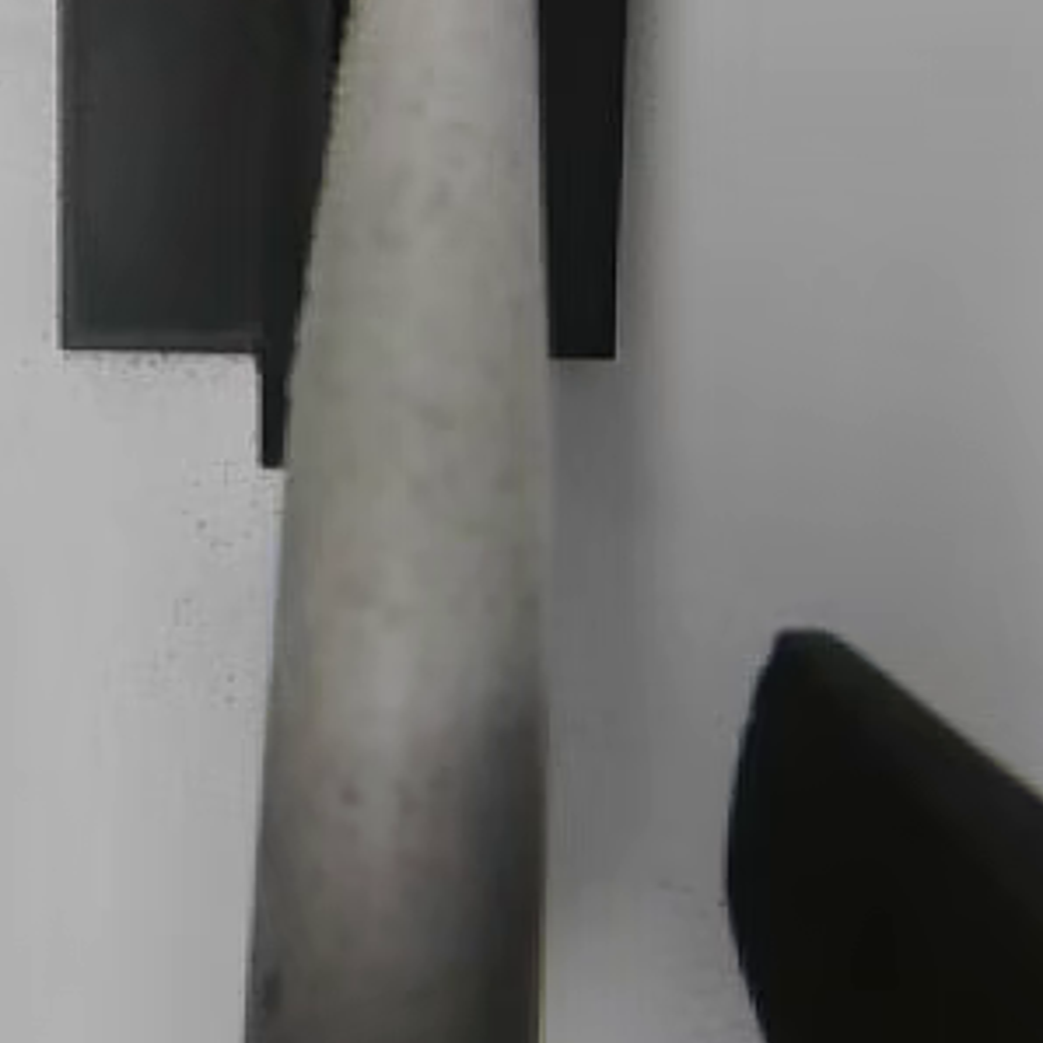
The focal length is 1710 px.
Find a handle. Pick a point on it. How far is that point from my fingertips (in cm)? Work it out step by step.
Where the fingertips would meet: at (312, 782), depth ≈ 12.1 cm
Handle: at (411, 519), depth ≈ 9.9 cm
Forward = object depth − fingertip depth = 9.9 − 12.1 = -2.2 cm
Right of the fingertips ≈ 0.6 cm
Down from the fingertips ≈ -2.0 cm
Total distance = √(forward² + right² + down²) = √((-2.2)² + 0.6² + (-2.0)²) = 3.0 cm
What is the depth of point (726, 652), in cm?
25.2
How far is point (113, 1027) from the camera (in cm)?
25.8
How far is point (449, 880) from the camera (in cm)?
9.9
